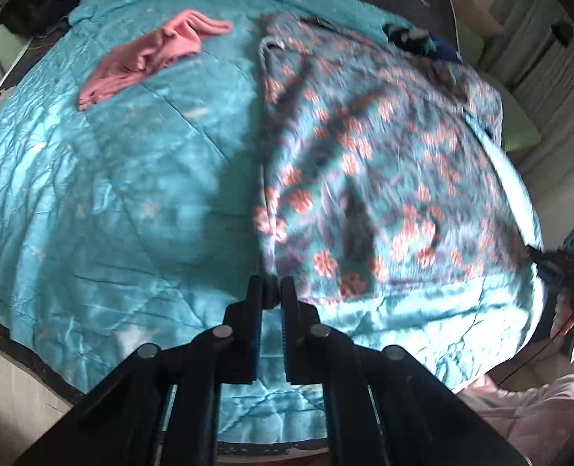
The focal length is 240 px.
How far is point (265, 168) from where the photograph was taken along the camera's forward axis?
164 millimetres

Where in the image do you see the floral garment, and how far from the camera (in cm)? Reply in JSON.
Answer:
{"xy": [382, 163], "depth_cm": 19.4}

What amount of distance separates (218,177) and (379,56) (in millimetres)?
424

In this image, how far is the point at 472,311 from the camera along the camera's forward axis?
0.542 ft

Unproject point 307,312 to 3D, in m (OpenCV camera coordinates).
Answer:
(0.009, 0.032, 0.094)

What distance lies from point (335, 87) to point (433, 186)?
0.498 ft

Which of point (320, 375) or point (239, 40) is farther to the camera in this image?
point (239, 40)

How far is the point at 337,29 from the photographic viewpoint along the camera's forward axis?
350 millimetres

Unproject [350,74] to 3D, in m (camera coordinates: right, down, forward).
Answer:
(0.090, -0.211, 0.270)

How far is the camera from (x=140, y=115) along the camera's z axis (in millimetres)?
202

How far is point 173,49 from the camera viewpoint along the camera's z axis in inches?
8.43

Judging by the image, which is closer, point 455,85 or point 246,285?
point 246,285

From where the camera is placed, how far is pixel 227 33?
27.6 cm

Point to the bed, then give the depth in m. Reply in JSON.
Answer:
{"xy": [132, 179], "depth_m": 0.166}

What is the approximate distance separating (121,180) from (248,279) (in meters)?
0.139

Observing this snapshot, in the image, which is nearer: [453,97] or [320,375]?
[320,375]

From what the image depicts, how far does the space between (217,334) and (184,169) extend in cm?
13.5

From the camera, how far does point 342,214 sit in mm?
163

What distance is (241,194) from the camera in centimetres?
16.3
